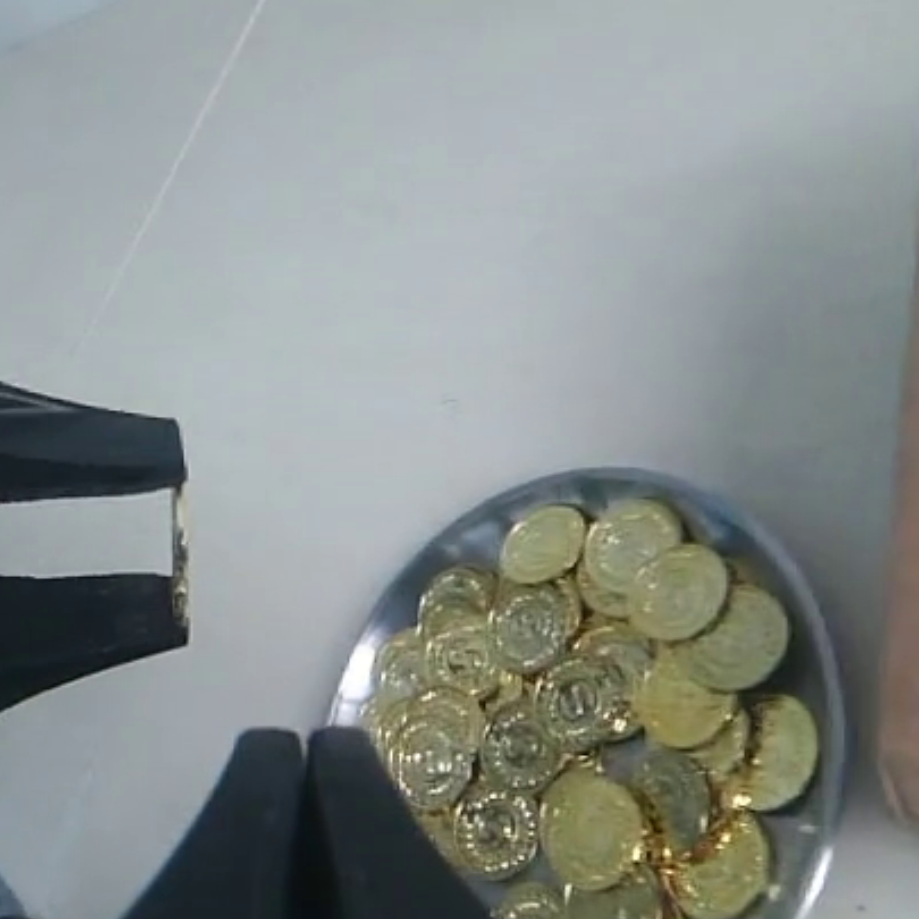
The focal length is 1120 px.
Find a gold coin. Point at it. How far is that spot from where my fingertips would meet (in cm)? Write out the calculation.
Where the fingertips would meet: at (293, 797), depth ≈ 12.0 cm
Gold coin: at (677, 591), depth ≈ 36.2 cm
Ahead = object depth - fingertip depth = 36.2 - 12.0 = 24.2 cm
Right of the fingertips ≈ 12.3 cm
Down from the fingertips ≈ -0.3 cm
Distance = sqrt(ahead^2 + right^2 + down^2) = sqrt(24.2^2 + 12.3^2 + (-0.3)^2) = 27.1 cm
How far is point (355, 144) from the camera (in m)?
0.696
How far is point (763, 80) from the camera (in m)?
0.462
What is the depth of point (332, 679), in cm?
49.1
